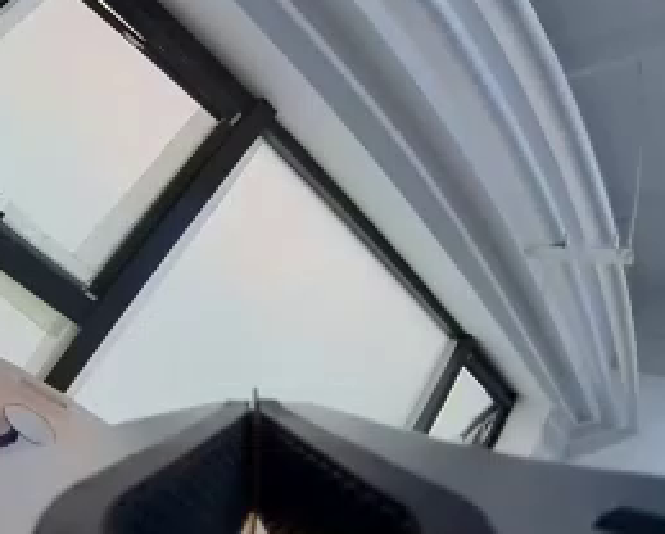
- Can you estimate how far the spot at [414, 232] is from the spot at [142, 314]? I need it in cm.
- 100.1 cm
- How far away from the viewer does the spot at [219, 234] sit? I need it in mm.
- 1231 mm
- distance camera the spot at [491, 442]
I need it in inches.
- 96.9 in
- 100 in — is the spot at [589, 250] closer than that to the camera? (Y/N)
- Y
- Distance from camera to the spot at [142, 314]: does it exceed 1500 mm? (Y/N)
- N
